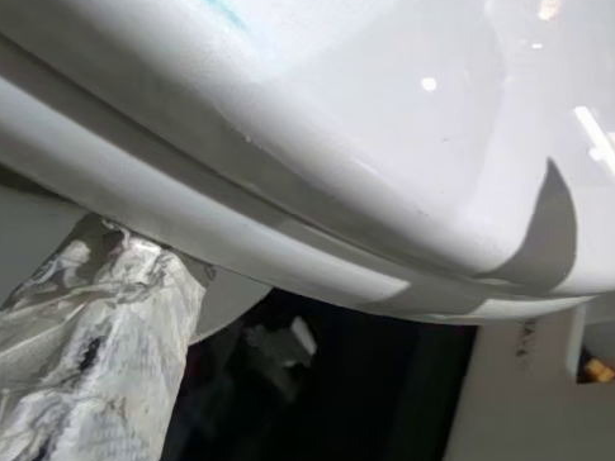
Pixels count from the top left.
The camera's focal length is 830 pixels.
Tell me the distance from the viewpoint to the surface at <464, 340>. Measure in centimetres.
That's 39.7 centimetres.
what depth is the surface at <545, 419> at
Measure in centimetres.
Depth: 34.1 centimetres.
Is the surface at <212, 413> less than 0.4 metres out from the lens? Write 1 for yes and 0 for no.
0
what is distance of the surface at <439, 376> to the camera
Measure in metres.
Looks like 0.390 metres.
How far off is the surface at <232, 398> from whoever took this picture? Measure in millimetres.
Maybe 553 millimetres.
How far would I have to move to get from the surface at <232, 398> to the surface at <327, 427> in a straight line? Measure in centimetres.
approx 11.7 centimetres
